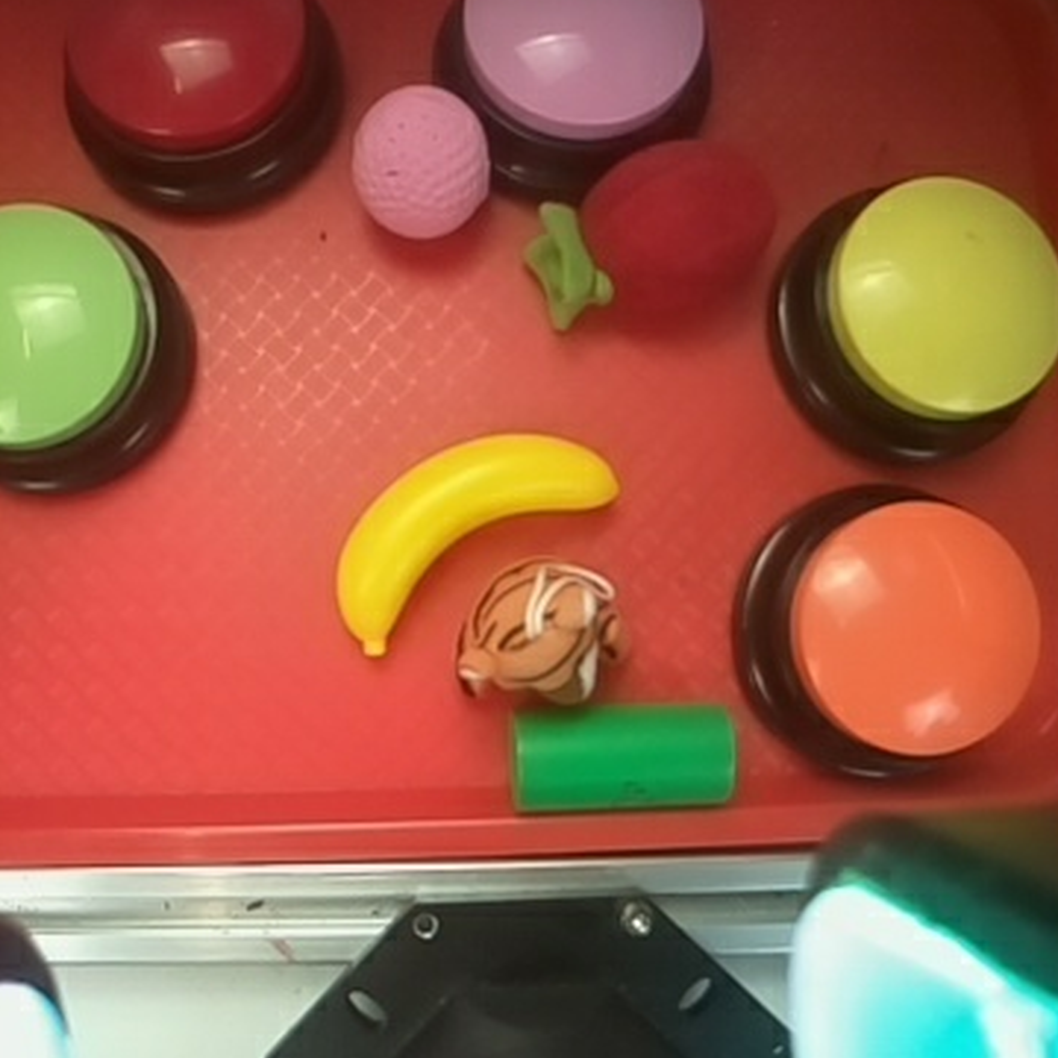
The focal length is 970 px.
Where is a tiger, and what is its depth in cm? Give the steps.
Position in the image: (542, 633)
Edge pixels: (467, 621), (619, 641)
Size in pixels = √((619 - 467)² + (641 - 621)²) = 153 px
Physical size ≈ 4.1 cm
Distance from the camera = focal length × physical size / size in pixels = 970 × 4.1 / 153 = 26.0 cm
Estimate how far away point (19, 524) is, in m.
0.293
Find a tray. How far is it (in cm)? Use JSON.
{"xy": [142, 759], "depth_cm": 28.9}
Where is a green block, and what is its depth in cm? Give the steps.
Position in the image: (624, 753)
Edge pixels: (516, 763), (739, 753)
Size in pixels = √((739 - 516)² + (763 - 753)²) = 223 px
Physical size ≈ 6.2 cm
Distance from the camera = focal length × physical size / size in pixels = 970 × 6.2 / 223 = 27.0 cm
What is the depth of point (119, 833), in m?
0.280
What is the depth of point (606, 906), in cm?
26.8
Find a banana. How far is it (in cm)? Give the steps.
Position in the image: (456, 524)
Edge pixels: (339, 599), (574, 443)
Size in pixels = √((574 - 339)² + (599 - 443)²) = 282 px
Physical size ≈ 8.1 cm
Distance from the camera = focal length × physical size / size in pixels = 970 × 8.1 / 282 = 27.9 cm
